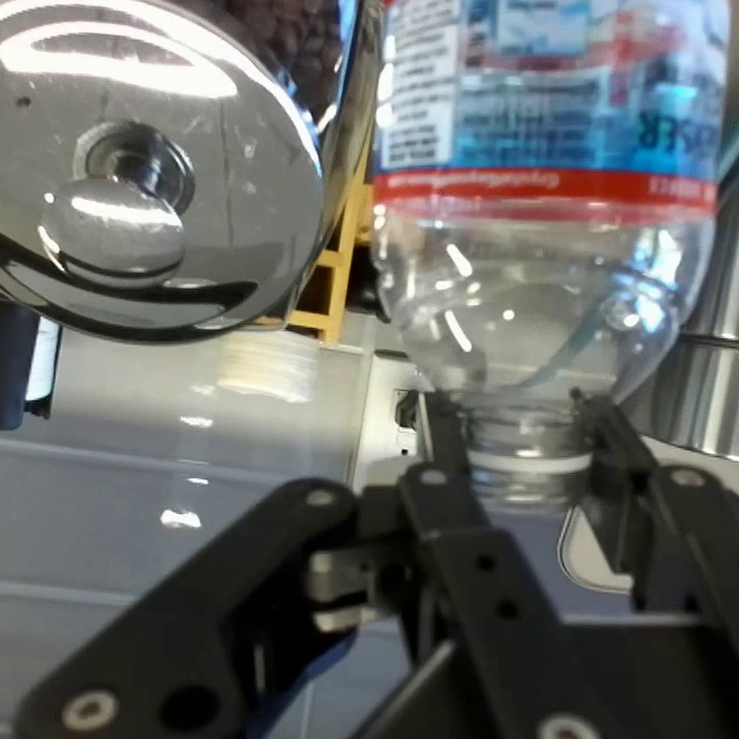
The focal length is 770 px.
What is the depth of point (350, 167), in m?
0.297
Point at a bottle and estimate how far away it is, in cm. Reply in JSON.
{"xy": [555, 78], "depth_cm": 12.9}
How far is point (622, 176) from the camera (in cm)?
13.1
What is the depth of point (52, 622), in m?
0.550
